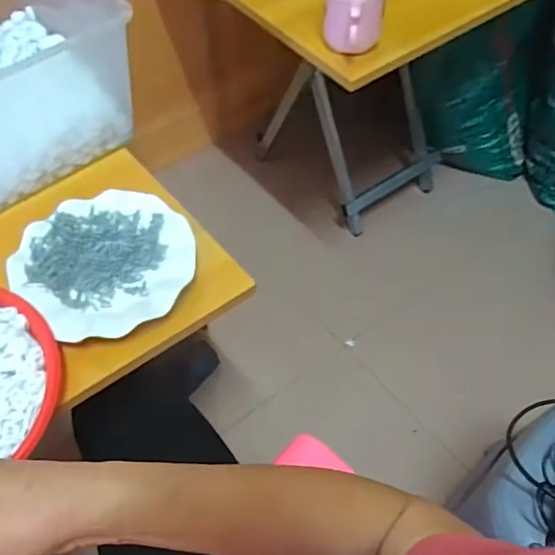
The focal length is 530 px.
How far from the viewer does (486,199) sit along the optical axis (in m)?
1.314

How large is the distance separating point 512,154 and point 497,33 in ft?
0.793

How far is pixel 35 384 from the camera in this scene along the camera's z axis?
457 millimetres

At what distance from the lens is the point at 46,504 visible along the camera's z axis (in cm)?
23.1

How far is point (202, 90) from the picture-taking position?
1.355 m

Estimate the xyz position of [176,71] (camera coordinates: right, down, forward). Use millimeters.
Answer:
(-210, -399, 1221)

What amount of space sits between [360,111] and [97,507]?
1.199 meters

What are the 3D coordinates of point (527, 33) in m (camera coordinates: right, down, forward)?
(0.491, -0.452, 1.176)

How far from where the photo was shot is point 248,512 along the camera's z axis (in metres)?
0.288

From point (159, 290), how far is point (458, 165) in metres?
0.945

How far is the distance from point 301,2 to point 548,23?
1.850 feet

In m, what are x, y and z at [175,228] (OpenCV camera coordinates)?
(-0.105, -0.040, 0.570)

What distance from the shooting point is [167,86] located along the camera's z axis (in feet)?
3.998

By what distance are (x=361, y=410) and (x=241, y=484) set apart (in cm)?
77.7

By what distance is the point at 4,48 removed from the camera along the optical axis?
0.738 metres

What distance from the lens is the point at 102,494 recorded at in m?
0.246

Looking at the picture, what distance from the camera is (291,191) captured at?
1409 millimetres
